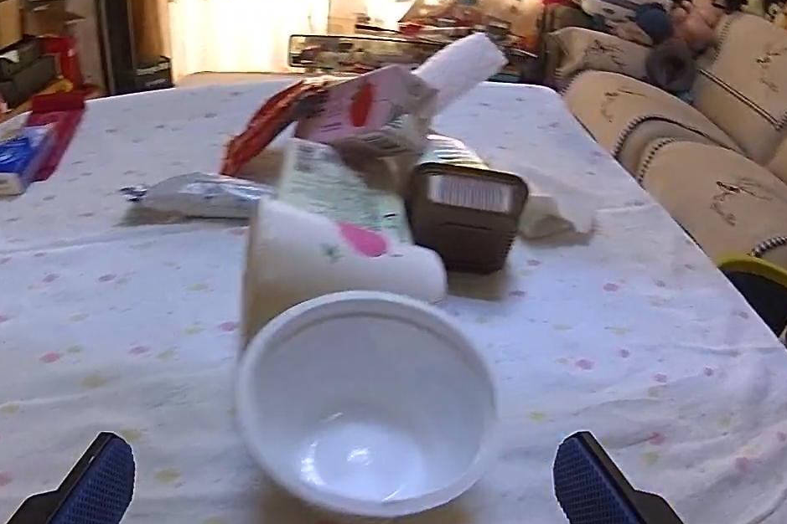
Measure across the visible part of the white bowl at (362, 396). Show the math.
True span ≈ 9.1 cm
Edge pixels: (235, 404), (495, 404)
Apparent span = 495 - 235 = 260 px
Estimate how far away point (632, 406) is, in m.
0.232
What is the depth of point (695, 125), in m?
1.445
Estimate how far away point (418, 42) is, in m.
2.422
